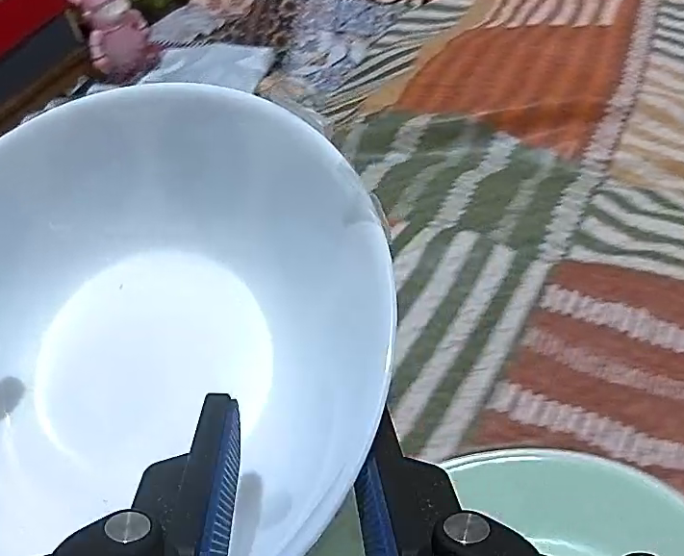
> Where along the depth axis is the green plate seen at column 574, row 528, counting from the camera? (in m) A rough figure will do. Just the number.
0.20
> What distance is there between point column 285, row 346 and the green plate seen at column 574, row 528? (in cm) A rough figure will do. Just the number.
14
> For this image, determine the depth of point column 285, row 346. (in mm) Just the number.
151
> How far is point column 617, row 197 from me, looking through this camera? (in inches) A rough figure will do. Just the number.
14
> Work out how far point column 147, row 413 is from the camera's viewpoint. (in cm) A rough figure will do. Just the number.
15
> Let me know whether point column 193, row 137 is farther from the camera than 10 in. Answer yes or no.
No.
